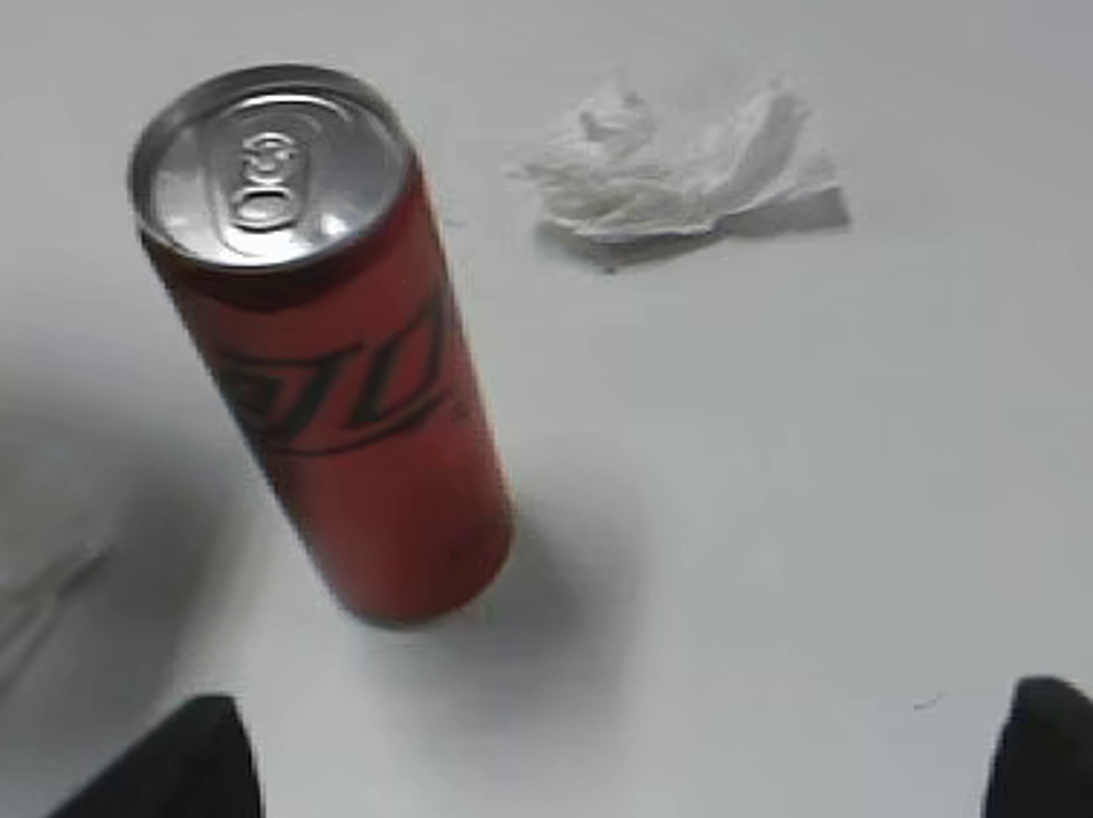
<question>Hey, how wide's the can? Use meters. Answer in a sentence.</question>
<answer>It measures about 0.055 meters.</answer>
